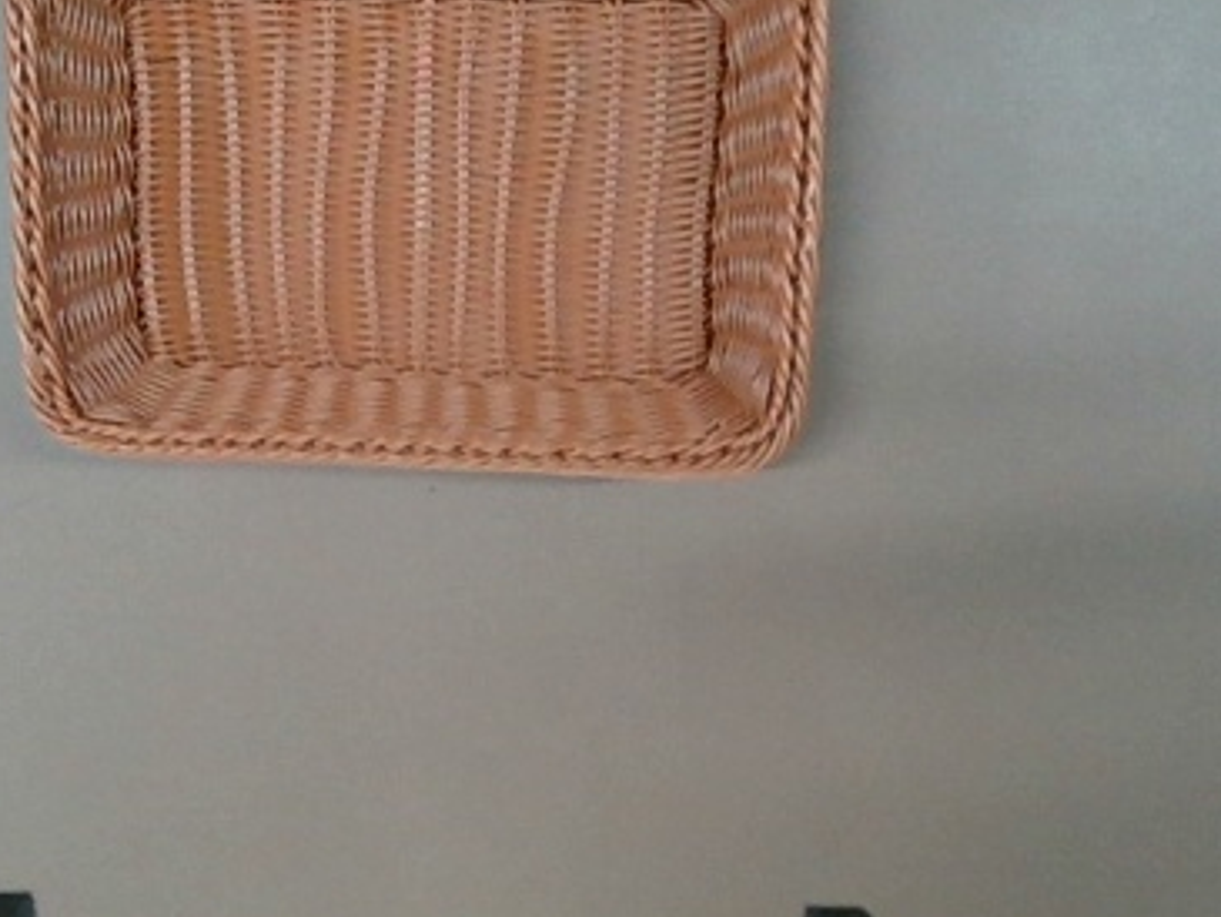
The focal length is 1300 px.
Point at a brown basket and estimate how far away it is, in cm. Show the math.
Pixel: (413, 169)
Edge pixels: (16, 161), (818, 183)
Apparent size = √((818 − 16)² + (183 − 161)²) = 802 px
Real size ≈ 34.2 cm
Depth = focal length × real size ÷ apparent size = 1300 × 34.2 ÷ 802 = 55.4 cm
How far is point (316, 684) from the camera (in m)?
0.66
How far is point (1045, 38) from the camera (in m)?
0.59
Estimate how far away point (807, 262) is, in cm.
55.0
